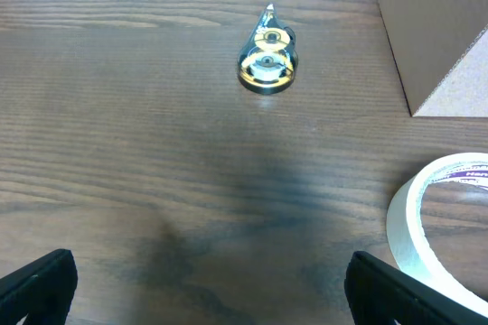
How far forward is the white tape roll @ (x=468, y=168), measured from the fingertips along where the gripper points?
Projected onto the approach axis, the distance from the fingertips to the white tape roll @ (x=468, y=168) comes to 79 millimetres.
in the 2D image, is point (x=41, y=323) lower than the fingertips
Yes.
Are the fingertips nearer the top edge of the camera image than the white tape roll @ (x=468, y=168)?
No.
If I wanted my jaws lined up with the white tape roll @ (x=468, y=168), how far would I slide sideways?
The side offset from the fingertips to the white tape roll @ (x=468, y=168) works out to 150 millimetres to the right.
